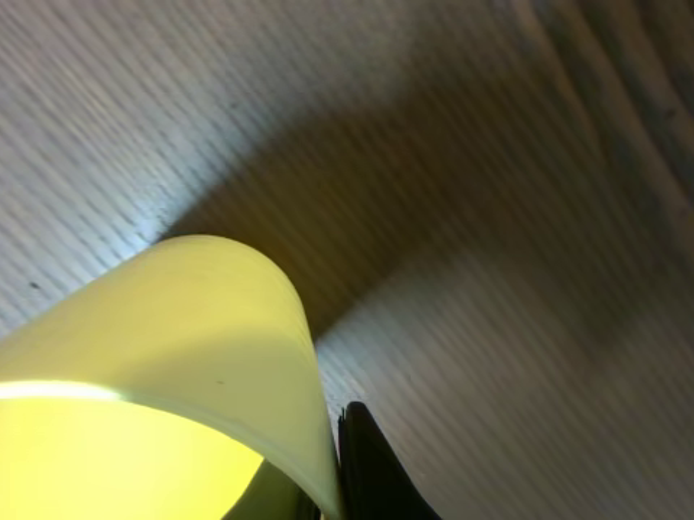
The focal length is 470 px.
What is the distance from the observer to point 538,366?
0.143 metres

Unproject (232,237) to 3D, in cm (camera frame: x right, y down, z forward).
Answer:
(-3.4, -0.7, 13.5)

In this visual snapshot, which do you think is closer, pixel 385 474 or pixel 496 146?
pixel 385 474

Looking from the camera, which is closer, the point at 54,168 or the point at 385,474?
the point at 385,474

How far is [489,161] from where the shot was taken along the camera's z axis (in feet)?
0.410

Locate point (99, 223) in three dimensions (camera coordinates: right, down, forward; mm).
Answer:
(-74, -11, 136)

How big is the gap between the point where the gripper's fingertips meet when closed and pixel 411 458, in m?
0.075

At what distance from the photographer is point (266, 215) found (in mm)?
133

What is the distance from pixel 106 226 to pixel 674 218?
158 mm

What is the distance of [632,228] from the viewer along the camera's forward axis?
12.9cm

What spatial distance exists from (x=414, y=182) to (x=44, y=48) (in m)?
0.106

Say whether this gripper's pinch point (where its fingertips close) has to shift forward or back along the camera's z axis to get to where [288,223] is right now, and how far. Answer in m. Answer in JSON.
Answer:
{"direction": "forward", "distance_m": 0.038}

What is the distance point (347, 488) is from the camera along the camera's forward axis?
69 mm

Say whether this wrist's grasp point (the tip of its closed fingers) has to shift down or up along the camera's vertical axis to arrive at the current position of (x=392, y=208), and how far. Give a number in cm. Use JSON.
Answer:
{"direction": "up", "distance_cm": 4.8}

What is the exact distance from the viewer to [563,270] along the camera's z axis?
0.438ft

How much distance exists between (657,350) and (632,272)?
26mm

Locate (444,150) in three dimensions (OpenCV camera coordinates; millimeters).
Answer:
(25, -29, 125)

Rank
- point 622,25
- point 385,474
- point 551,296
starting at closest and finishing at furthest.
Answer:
point 385,474
point 622,25
point 551,296

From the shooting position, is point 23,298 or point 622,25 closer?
point 622,25

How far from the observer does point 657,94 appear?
11.8 centimetres

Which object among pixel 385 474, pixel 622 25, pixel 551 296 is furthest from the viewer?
pixel 551 296

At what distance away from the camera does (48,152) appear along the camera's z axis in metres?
0.130

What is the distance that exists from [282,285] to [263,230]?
17 millimetres

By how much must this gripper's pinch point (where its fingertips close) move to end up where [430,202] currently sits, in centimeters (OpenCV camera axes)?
(2.8, -4.9, 3.4)

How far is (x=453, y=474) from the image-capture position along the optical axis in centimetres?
15.8

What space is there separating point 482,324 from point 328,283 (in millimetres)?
47

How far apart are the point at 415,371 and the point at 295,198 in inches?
2.55
